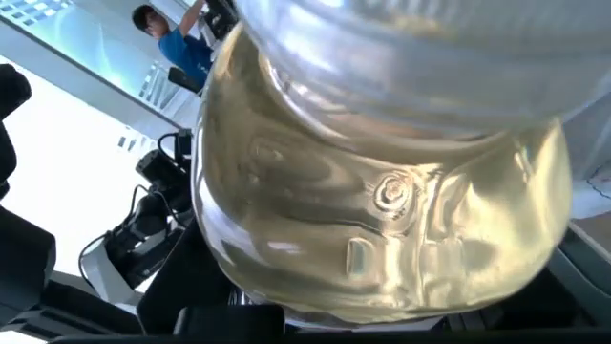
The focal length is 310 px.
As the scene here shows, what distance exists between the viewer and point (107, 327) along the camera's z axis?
0.976ft

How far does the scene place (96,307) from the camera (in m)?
0.30

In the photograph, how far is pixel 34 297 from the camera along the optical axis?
245 mm

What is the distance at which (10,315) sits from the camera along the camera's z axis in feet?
0.79
